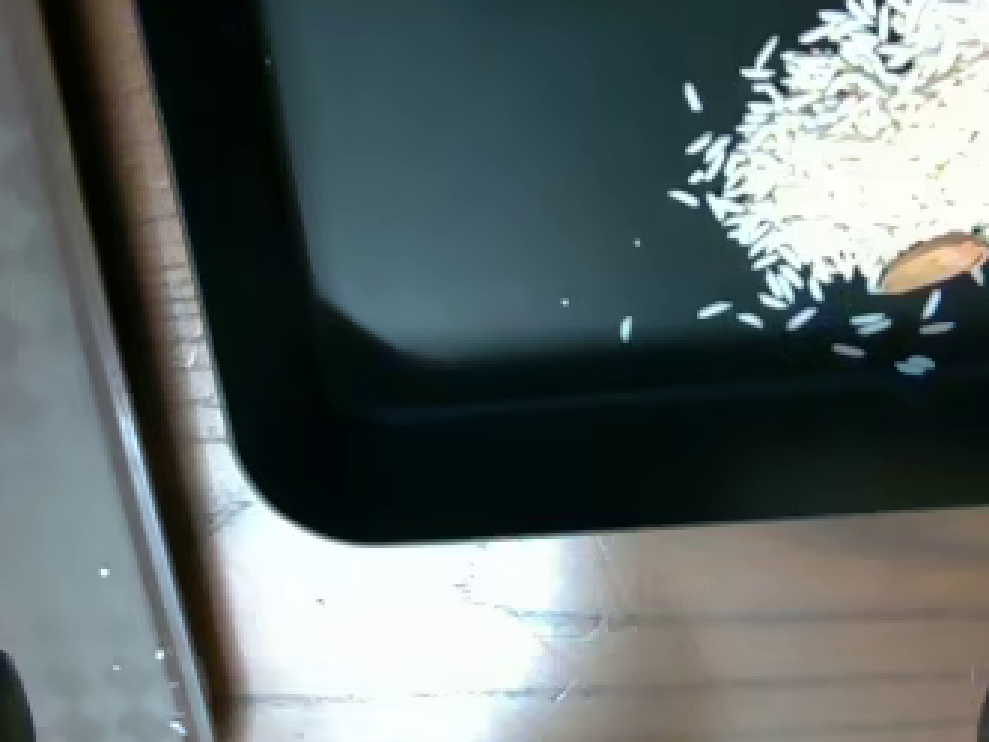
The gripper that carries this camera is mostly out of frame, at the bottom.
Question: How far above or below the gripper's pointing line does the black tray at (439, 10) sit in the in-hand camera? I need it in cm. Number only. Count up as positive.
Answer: 5.8

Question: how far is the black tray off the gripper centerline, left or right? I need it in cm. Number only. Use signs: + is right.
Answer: -1.0

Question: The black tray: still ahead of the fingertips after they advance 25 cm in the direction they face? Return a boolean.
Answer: False

